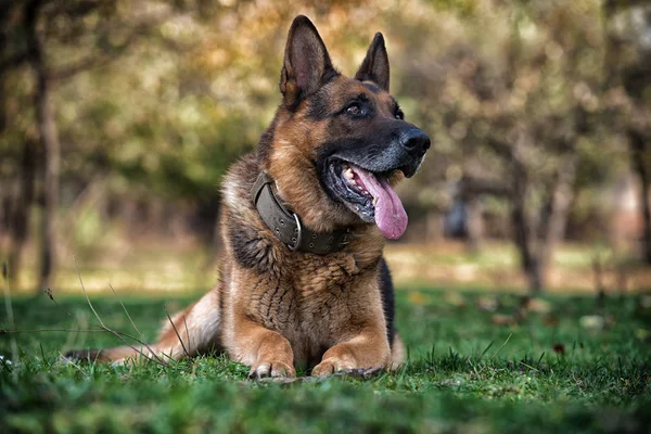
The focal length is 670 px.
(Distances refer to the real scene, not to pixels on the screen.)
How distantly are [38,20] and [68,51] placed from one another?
482 centimetres

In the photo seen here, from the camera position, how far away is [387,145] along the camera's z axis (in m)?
4.61

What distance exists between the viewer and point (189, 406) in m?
2.46

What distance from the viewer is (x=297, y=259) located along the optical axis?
4484mm

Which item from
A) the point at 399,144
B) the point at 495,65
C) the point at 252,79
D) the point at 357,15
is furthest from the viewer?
the point at 495,65

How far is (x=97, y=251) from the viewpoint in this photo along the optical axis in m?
26.8

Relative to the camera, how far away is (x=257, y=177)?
16.0 feet

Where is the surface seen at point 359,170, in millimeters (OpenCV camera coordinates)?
(241, -325, 4715)

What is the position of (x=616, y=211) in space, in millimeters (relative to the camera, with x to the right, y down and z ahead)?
(19507, -400, 44844)

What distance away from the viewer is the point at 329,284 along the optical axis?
14.5 feet

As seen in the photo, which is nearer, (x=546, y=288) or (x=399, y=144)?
(x=399, y=144)

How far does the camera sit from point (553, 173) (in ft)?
60.5

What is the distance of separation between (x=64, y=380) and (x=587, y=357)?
14.1 ft

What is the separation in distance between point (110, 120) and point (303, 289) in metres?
17.9

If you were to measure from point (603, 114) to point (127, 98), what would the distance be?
42.7ft

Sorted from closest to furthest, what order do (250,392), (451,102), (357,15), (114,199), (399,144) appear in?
(250,392), (399,144), (357,15), (451,102), (114,199)

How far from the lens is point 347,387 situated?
2.96 meters

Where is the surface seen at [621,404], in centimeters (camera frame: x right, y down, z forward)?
(134, 85, 303)

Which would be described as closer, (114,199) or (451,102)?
(451,102)

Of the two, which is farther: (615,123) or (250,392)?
(615,123)

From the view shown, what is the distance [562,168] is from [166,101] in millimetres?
11201

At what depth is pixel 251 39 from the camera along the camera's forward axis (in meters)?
13.3

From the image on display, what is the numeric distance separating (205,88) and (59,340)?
11.8m
